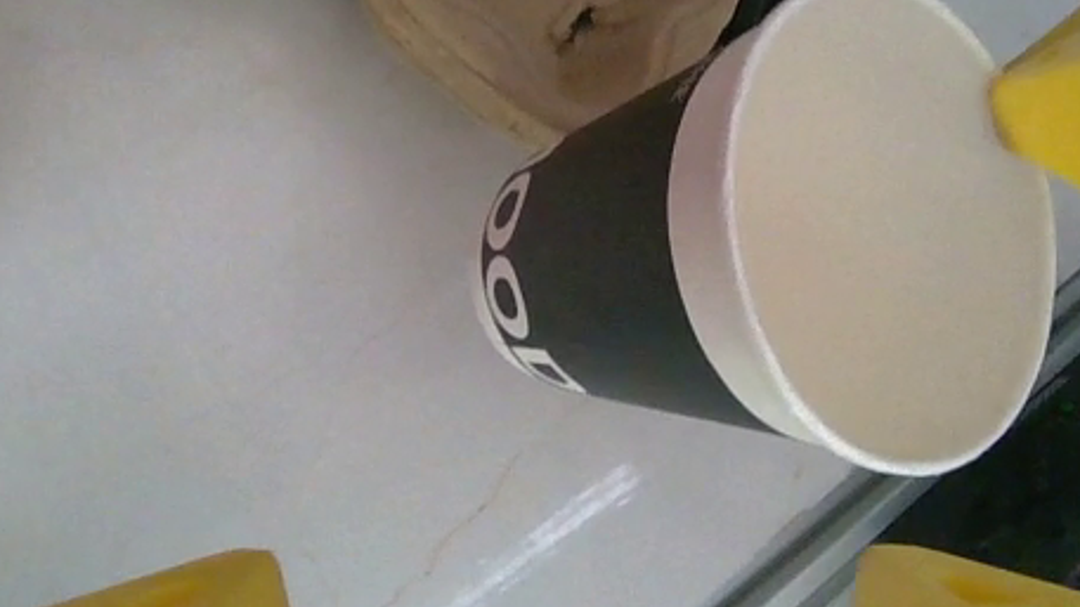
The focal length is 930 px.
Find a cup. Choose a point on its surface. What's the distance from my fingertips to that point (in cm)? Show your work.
Where the fingertips would meet: at (569, 594), depth ~ 9.4 cm
Cup: at (797, 244), depth ~ 17.2 cm
Forward = object depth - fingertip depth = 17.2 - 9.4 = 7.8 cm
Right of the fingertips ~ 4.3 cm
Down from the fingertips ~ -3.6 cm
Distance = sqrt(forward**2 + right**2 + down**2) = sqrt(7.8**2 + 4.3**2 + (-3.6)**2) = 9.6 cm
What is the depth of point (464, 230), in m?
0.314
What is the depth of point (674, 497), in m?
0.337
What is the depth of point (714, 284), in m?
0.143
